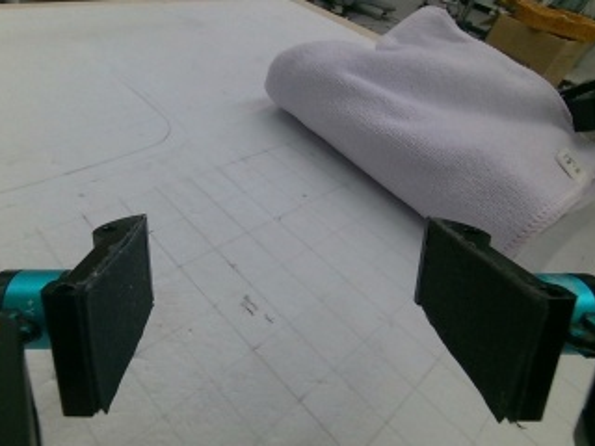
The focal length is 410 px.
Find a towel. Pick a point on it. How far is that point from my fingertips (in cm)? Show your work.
Where the fingertips would meet: pixel (280, 249), depth ~ 11.4 cm
Towel: pixel (447, 119), depth ~ 23.4 cm
Forward = object depth - fingertip depth = 23.4 - 11.4 = 12.0 cm
Right of the fingertips ~ 10.7 cm
Down from the fingertips ~ -6.7 cm
Distance = sqrt(forward**2 + right**2 + down**2) = sqrt(12.0**2 + 10.7**2 + (-6.7)**2) = 17.4 cm
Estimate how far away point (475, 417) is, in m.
0.147
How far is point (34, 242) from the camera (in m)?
0.166
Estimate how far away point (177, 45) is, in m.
0.348
